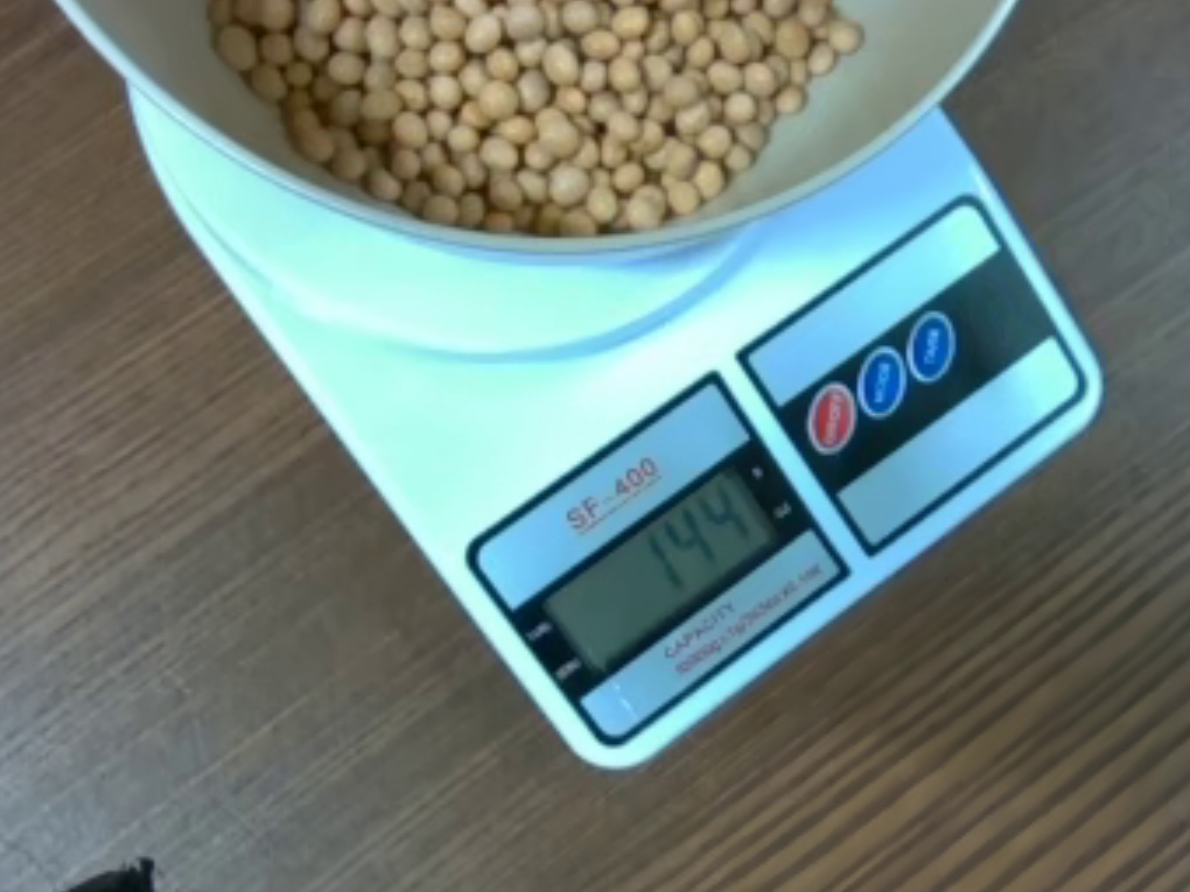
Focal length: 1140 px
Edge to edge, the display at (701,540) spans 2 centimeters.
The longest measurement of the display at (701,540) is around 5 centimeters.
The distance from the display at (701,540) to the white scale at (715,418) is 3 centimeters.
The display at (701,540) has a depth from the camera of 25 centimeters.
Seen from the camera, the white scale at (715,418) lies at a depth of 25 centimeters.
